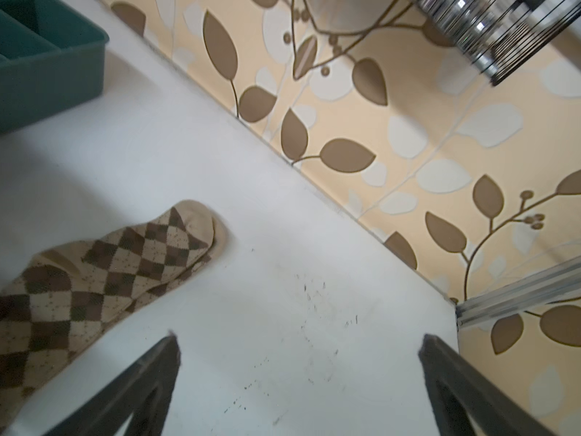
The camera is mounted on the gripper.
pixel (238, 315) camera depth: 30.8 cm
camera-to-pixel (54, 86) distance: 31.3 cm
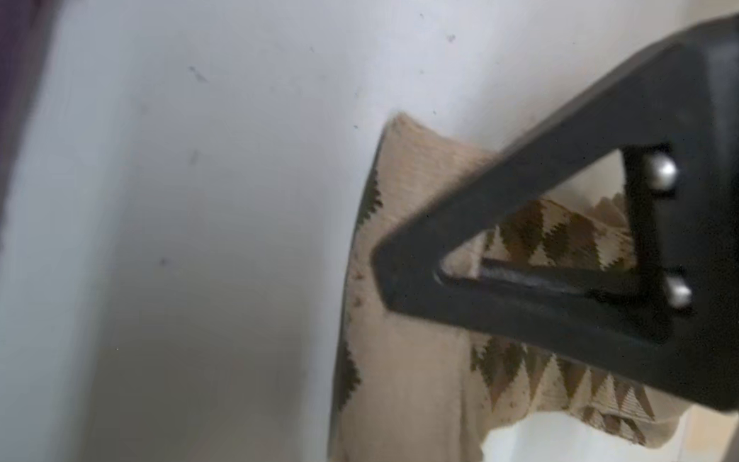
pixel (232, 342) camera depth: 10.7 cm
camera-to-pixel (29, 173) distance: 8.2 cm
